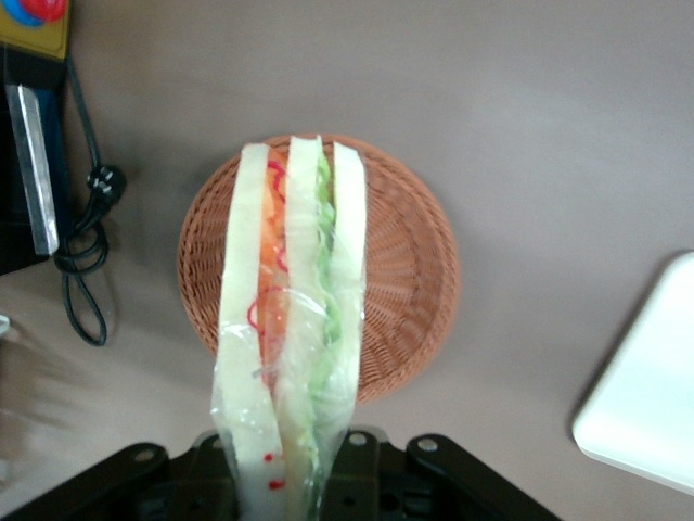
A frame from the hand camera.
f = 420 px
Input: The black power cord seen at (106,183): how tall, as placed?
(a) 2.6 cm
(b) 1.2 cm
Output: a
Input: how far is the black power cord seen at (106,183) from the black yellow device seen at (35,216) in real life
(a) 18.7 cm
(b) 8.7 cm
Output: b
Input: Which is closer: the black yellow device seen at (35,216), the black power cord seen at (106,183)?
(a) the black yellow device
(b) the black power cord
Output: a
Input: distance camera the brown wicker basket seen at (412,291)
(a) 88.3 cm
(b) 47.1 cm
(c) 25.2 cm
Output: b
